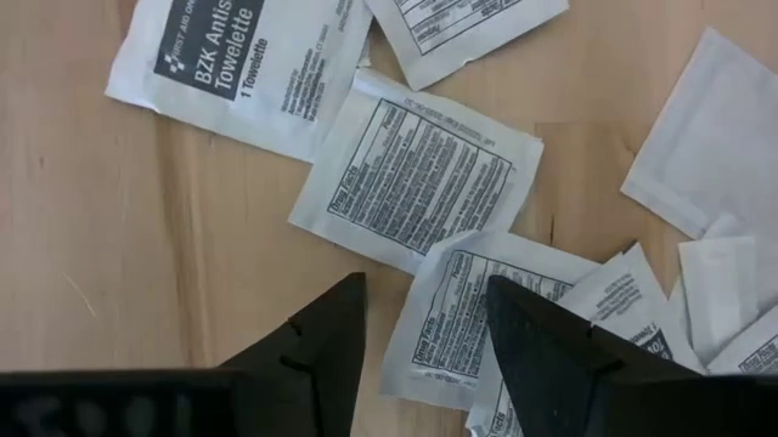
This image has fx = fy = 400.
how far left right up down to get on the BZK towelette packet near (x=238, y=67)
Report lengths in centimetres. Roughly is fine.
5 centimetres to the left, 6 centimetres up.
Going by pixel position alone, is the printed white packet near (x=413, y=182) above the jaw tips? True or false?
True.
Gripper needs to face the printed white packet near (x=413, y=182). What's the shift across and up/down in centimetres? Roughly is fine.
0 centimetres to the left, 3 centimetres up.
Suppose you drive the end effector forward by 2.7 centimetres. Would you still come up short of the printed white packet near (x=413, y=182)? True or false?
False.
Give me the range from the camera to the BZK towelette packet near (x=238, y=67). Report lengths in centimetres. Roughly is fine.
10 centimetres.
